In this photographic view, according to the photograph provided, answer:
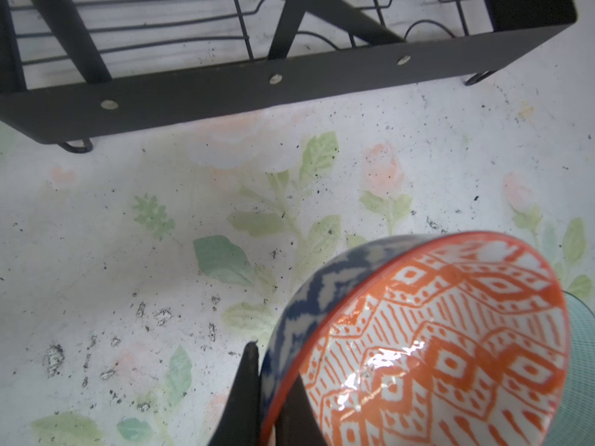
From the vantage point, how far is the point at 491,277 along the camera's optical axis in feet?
0.385

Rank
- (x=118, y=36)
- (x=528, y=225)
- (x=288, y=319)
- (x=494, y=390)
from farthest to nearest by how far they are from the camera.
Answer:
(x=528, y=225)
(x=118, y=36)
(x=494, y=390)
(x=288, y=319)

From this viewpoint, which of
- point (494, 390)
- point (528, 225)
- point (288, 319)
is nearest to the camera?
point (288, 319)

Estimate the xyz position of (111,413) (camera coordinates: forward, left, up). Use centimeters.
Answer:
(15.7, 12.5, -11.9)

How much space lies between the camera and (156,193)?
0.578 feet

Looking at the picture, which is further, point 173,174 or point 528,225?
point 528,225

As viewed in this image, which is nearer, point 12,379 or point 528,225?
point 12,379

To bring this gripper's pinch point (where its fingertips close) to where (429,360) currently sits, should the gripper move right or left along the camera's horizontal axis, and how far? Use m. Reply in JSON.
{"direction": "right", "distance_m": 0.077}

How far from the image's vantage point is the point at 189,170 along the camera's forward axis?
0.608 ft

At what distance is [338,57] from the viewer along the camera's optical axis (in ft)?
0.505

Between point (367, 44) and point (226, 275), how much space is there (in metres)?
0.178

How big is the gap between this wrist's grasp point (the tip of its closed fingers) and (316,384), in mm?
40

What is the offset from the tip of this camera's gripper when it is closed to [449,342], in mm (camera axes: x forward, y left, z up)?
(39, -85, -6)

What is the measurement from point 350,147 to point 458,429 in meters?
0.187

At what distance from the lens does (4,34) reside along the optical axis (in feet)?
0.424

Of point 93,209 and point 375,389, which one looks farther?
point 93,209

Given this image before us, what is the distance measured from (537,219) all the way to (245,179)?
31.0cm

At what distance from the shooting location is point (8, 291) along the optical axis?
14.3cm

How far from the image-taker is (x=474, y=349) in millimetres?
131

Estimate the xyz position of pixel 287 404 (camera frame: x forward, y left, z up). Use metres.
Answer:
(0.068, 0.003, -0.045)

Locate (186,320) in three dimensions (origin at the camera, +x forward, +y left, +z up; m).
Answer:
(0.177, 0.082, -0.067)

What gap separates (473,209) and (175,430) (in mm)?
314

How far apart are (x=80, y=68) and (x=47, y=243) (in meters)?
0.118

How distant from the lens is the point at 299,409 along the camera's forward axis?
2.57 inches

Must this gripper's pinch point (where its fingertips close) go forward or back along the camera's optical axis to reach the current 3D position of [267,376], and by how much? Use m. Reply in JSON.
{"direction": "back", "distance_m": 0.022}

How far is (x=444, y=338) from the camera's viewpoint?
13.4 centimetres

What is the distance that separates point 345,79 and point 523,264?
0.477 feet
